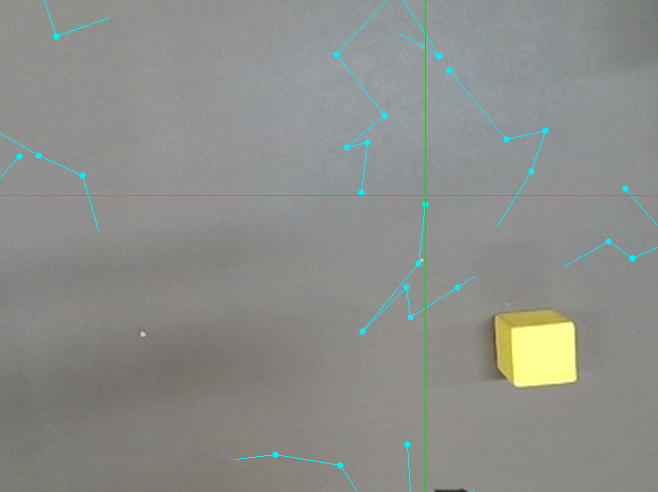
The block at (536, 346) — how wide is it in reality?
6.4 centimetres.
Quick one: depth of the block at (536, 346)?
54.9 centimetres.
